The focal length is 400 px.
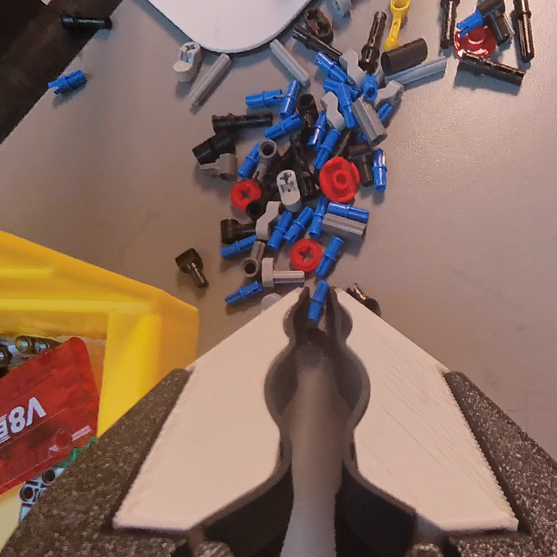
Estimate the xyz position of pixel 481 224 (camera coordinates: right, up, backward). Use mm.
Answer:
(75, 18, -145)

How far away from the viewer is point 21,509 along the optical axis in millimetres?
159

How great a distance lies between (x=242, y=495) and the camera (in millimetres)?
64

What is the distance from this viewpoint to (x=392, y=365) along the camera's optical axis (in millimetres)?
94

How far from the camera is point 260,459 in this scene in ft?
0.234

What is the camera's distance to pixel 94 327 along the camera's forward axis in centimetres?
15.0

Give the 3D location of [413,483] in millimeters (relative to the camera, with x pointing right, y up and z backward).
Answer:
(24, -36, -63)

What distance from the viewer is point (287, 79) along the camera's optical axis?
0.182 metres

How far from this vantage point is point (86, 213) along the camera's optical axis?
0.197 m

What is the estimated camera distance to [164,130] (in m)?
0.195

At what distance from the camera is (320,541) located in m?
0.134
